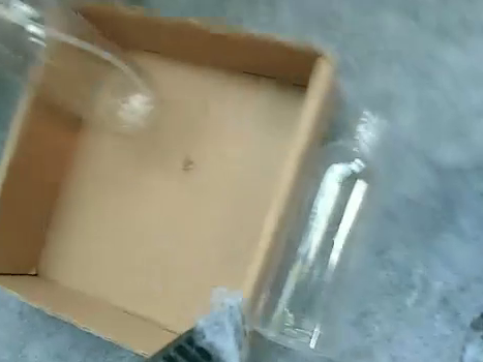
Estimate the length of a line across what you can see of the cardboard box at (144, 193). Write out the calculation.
Actual span: about 15.6 cm
Opposite edges: (95, 333), (204, 26)
Span in pixels = sqrt((204 - 95)^2 + (333 - 26)^2) = 326 px
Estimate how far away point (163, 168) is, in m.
0.263
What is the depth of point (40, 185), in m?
0.266
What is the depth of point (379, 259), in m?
0.228
